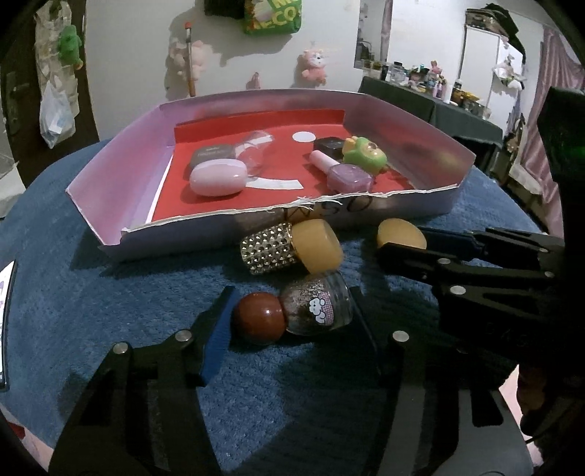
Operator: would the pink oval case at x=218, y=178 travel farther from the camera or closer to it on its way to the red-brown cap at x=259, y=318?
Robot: Closer
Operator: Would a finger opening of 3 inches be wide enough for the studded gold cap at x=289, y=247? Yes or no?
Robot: Yes
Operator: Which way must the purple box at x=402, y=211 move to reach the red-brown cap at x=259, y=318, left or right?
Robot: Left
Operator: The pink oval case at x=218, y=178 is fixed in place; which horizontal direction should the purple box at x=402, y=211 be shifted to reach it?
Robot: Left
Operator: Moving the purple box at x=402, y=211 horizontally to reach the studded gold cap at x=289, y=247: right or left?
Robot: Left
